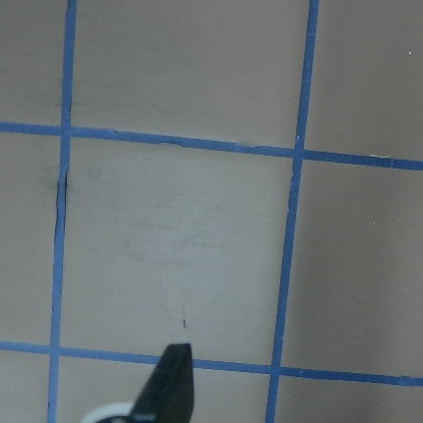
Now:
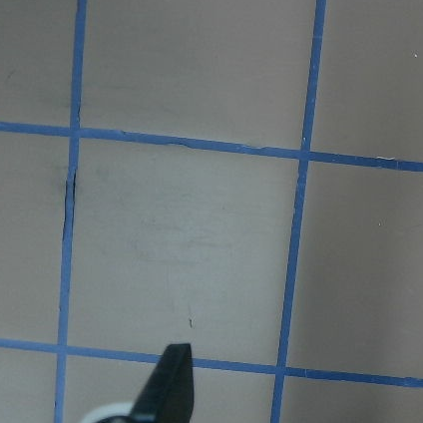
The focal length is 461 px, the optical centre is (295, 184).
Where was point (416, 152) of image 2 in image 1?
[411, 150]
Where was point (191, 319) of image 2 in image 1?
[184, 320]
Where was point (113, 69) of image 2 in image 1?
[104, 67]
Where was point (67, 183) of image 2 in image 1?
[58, 182]
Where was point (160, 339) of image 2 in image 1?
[153, 340]
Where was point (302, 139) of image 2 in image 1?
[296, 137]
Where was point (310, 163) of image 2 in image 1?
[304, 161]
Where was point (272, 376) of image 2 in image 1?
[267, 376]
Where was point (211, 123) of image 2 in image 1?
[203, 121]
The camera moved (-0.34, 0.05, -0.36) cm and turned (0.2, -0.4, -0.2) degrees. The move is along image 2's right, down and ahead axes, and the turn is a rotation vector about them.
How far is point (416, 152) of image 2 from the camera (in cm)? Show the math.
Same point in image 1: (411, 150)
Lens distortion: small
Without the rotation = (411, 150) rotated by (-0.2, 0.4, 0.2) degrees = (415, 152)
Shift in x = 415 - 416 = -1 px, too small to triangulate
Depth ≈ 48.6 cm
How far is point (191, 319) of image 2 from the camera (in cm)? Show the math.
Same point in image 1: (184, 320)
Lens distortion: small
Without the rotation = (184, 320) rotated by (-0.2, 0.4, 0.2) degrees = (187, 321)
Shift in x = 187 - 191 = -4 px, too small to triangulate
Depth ≈ 50.3 cm
